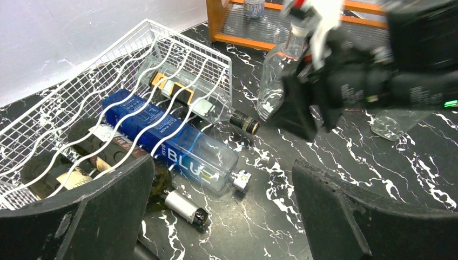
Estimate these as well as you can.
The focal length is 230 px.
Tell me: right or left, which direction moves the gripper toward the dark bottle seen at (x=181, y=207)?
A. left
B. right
A. left

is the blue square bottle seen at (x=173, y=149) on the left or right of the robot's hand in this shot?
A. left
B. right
A. left

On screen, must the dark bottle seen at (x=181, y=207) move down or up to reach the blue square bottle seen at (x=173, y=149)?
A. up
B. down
A. up

